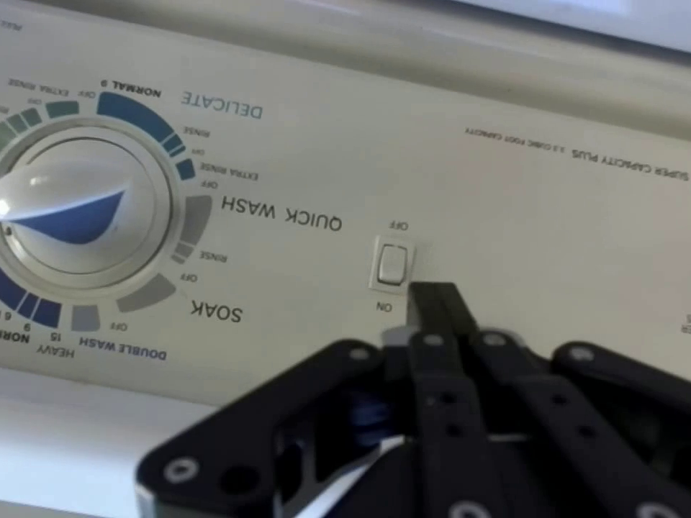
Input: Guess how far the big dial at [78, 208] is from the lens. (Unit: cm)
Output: Around 17.5cm.
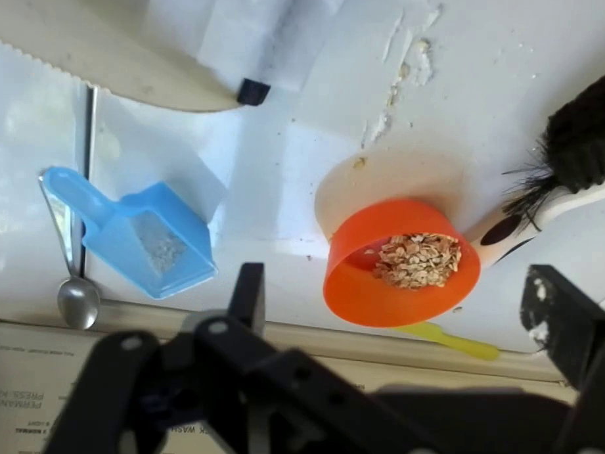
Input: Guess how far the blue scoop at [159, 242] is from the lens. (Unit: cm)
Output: Around 36.7cm.
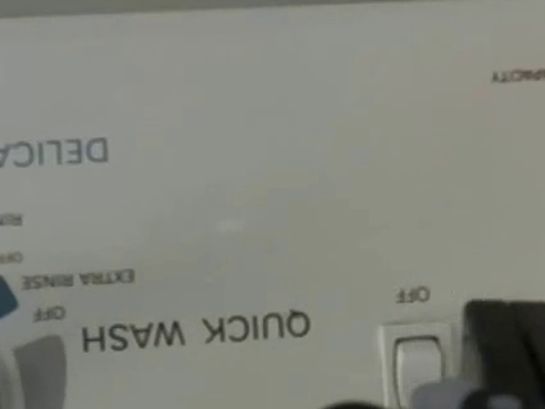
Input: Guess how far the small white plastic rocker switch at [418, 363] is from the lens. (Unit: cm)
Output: Around 19.6cm.
